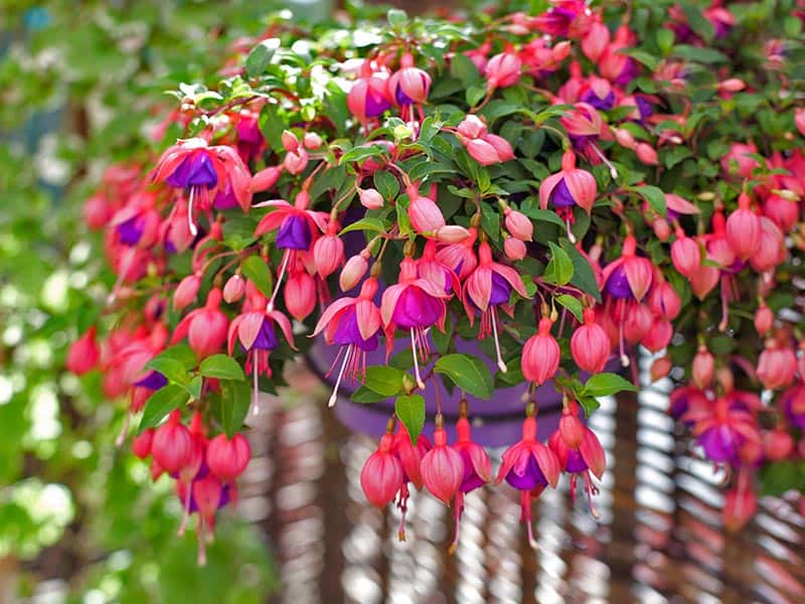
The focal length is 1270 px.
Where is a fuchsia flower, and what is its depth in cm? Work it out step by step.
Location: (470, 467)
Endpoints: (454, 550), (466, 403)
Span in pixels = √((466 − 454)² + (550 − 403)²) = 147 px
True span ≈ 10.5 cm
Depth = focal length × true span ÷ span in pixels = 1270 × 10.5 ÷ 147 = 90.7 cm
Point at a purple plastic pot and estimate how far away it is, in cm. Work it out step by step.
Location: (483, 413)
Endpoints: (312, 368), (557, 419)
Span in pixels = √((557 − 312)² + (419 − 368)²) = 250 px
True span ≈ 22.6 cm
Depth = focal length × true span ÷ span in pixels = 1270 × 22.6 ÷ 250 = 114.8 cm
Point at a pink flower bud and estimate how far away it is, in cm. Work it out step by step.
Location: (442, 468)
Endpoints: (439, 427), (445, 502)
Span in pixels = √((445 − 439)² + (502 − 427)²) = 75 px
True span ≈ 5.2 cm
Depth = focal length × true span ÷ span in pixels = 1270 × 5.2 ÷ 75 = 88.1 cm
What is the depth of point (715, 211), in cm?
102.3
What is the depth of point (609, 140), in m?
1.026
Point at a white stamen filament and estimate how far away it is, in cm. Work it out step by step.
Location: (339, 378)
Endpoints: (330, 406), (350, 344)
Span in pixels = √((350 − 330)² + (406 − 344)²) = 65 px
True span ≈ 4.5 cm
Depth = focal length × true span ÷ span in pixels = 1270 × 4.5 ÷ 65 = 87.9 cm
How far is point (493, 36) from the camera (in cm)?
112.8
